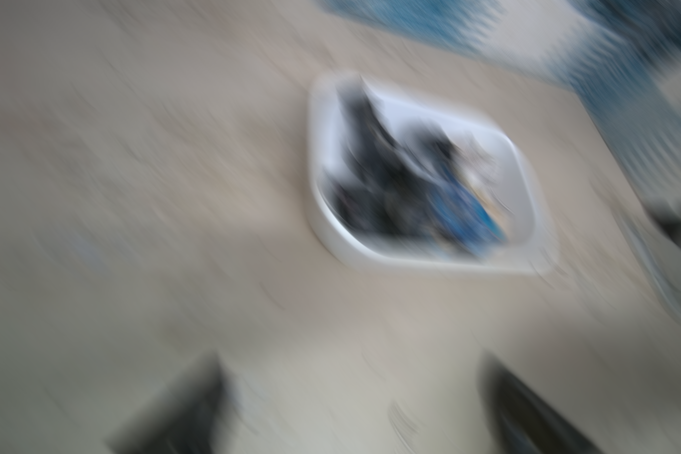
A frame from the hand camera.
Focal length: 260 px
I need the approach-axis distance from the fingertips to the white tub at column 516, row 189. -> 0.235 m
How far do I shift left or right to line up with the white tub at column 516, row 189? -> Right by 0.188 m
